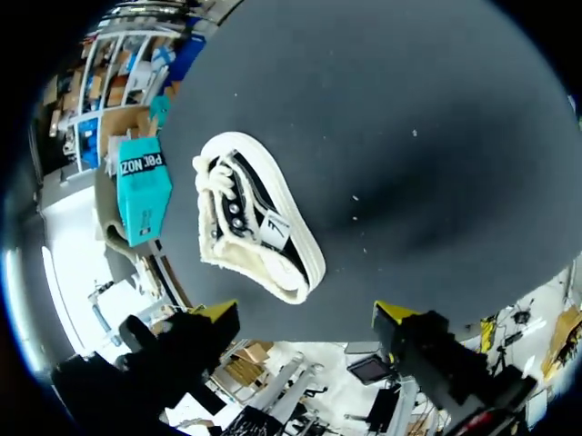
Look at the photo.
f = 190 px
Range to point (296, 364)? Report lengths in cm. Approx. 162.3 centimetres
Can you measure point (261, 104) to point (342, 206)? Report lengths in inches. Approx. 7.2 inches
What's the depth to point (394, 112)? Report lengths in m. Approx. 0.149 metres
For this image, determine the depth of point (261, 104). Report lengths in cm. Approx. 21.8 centimetres
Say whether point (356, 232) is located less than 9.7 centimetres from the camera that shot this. No
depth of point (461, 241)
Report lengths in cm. Approx. 15.2 centimetres
